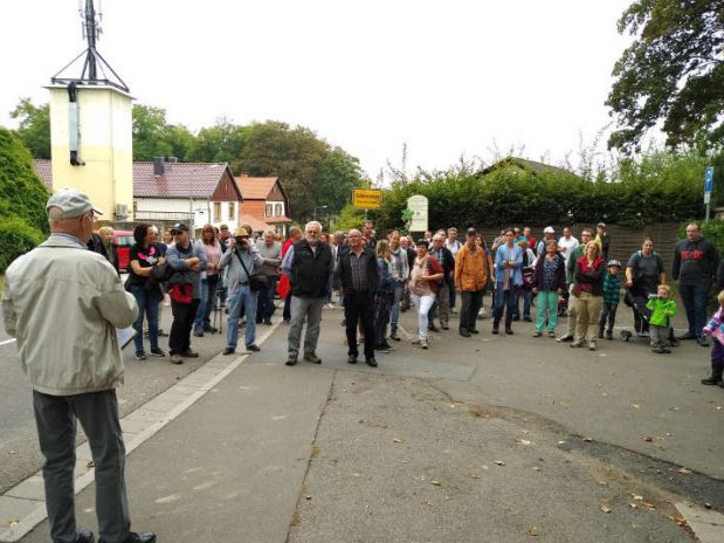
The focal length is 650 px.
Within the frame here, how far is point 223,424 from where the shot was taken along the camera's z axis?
6258 millimetres

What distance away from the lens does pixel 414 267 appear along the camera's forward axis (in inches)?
474

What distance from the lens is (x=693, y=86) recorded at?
20110 mm

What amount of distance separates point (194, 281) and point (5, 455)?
441cm

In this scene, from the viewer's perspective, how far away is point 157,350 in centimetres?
975

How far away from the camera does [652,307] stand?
11.3 metres

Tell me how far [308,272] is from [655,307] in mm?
6119

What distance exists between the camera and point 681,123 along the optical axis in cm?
2062

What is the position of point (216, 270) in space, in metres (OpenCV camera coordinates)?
(-2.56, -0.01, 11.49)

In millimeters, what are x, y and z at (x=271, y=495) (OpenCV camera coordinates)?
(-632, 1572, 4577)

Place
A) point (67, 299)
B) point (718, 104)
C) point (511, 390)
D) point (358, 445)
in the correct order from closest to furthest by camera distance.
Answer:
point (67, 299) < point (358, 445) < point (511, 390) < point (718, 104)

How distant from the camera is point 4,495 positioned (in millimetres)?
4540

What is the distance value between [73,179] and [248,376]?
37619mm

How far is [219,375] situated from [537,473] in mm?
4490

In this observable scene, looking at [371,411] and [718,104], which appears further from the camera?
[718,104]

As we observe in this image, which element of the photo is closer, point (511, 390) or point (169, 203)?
point (511, 390)

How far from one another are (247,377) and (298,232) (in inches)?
180

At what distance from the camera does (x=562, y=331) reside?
13416 mm

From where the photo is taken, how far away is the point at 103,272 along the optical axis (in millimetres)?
3567

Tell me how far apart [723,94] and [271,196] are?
190ft

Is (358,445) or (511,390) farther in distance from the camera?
(511,390)

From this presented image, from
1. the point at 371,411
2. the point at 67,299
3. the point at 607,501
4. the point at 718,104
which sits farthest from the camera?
the point at 718,104

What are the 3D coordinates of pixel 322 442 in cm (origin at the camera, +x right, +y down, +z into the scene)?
(-35, 152, 578)
